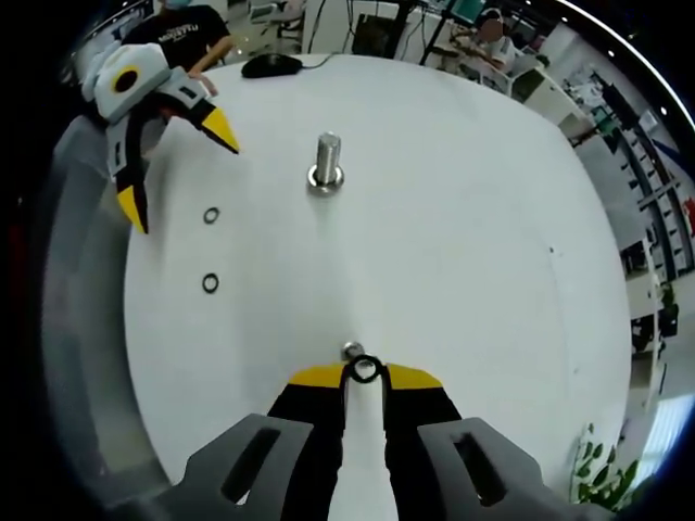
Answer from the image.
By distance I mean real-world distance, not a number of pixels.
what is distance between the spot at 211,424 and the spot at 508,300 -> A string stretched from the spot at 211,424 to the spot at 508,300 would measure 13.5in.
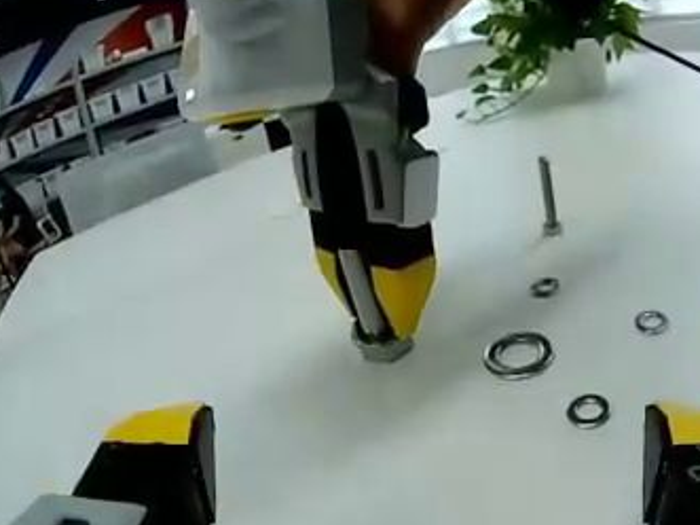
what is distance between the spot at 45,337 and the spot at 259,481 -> A string stretched from the spot at 45,337 to the spot at 259,481 would measure 14.7in.
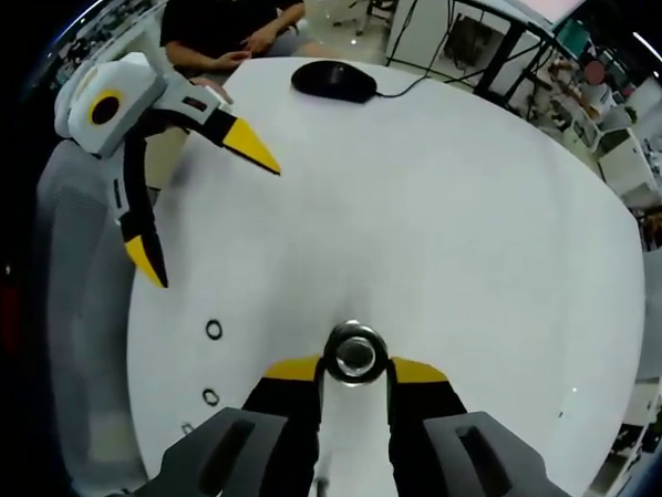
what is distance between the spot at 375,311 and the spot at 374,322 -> A string stretched from the spot at 375,311 to the spot at 374,322 would measure 0.4in.
